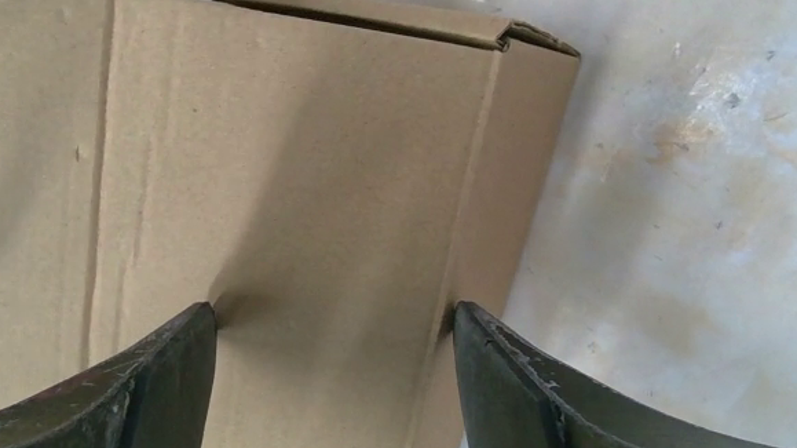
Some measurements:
### the brown cardboard box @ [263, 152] less than 100 millimetres from the end effector fingertips
Reply YES or NO.
YES

